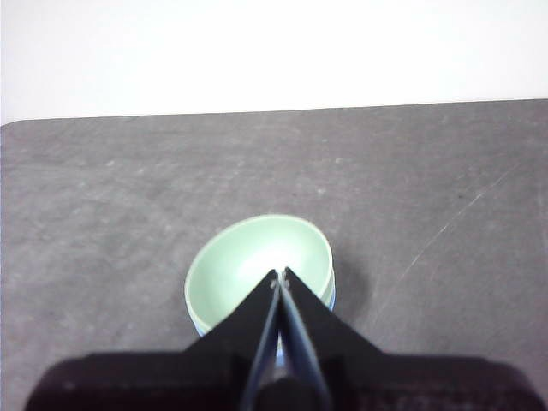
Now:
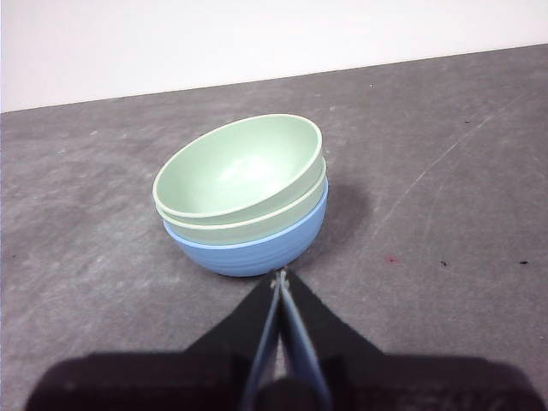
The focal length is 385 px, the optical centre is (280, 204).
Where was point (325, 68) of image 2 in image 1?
[332, 105]
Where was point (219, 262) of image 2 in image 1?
hidden
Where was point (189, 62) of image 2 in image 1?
[201, 90]
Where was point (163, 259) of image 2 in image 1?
[187, 331]
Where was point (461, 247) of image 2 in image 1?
[445, 347]
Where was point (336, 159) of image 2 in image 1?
[340, 229]
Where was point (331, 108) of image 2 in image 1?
[337, 160]
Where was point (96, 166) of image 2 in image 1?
[117, 209]
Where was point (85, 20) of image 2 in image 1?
[99, 45]
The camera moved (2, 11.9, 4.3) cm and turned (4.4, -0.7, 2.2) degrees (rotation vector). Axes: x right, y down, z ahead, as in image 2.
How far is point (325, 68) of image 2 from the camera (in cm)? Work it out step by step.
In image 1: (332, 105)
Lens distortion: small
Corrected for the turn = (332, 105) rotated by (-4.4, 0.7, -2.2) degrees = (333, 134)
Shift in y = 134 - 68 = 66 px
Pixels from centre = 134 - 204 = -70 px
Depth = (focal length * move down - pixels from centre * move ahead) / shift = (385 * 11.9 - (-70) * 4.3) / 66 = (4581.5 - (-301)) / 66 = 4882.5 / 66 = 74.0 cm
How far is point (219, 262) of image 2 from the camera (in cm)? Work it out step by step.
In image 1: hidden, so can't triangulate
Depth by eye: about 27.7 cm
